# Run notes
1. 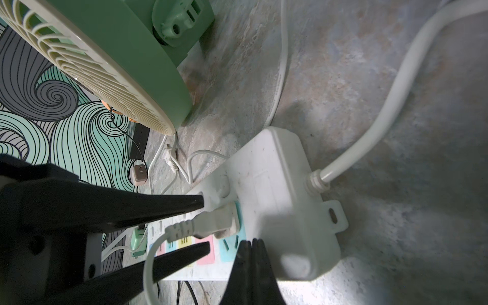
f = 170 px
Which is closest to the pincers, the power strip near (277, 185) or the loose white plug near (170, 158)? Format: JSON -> {"answer": "power strip"}
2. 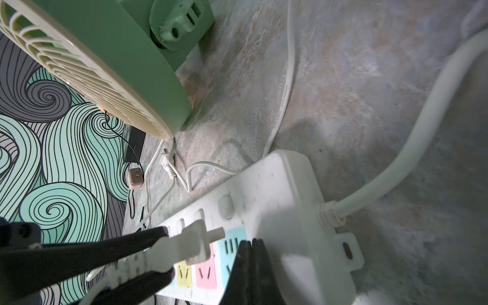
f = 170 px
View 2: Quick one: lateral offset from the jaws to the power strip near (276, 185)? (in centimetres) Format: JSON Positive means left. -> {"left_cm": -1.4}
